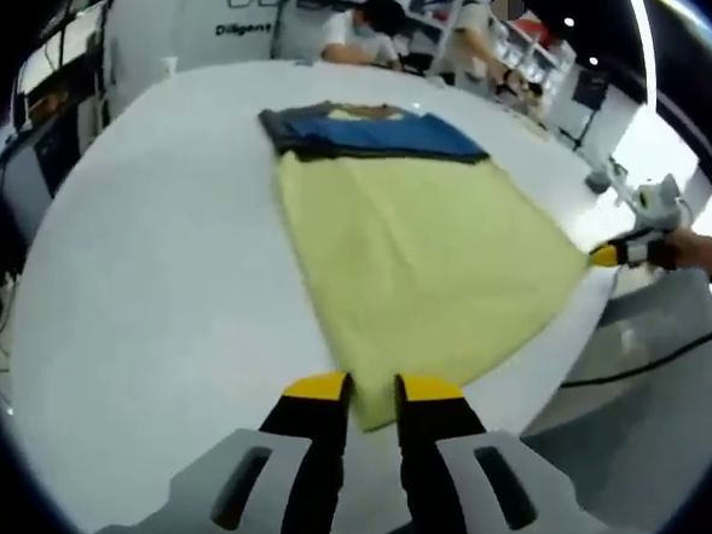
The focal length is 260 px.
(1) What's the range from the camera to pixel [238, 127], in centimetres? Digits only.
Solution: 29.0
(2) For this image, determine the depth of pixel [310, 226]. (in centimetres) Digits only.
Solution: 19.4
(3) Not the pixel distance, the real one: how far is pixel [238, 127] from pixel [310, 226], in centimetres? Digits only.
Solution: 22.6
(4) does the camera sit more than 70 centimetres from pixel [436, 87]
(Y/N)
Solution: Y.
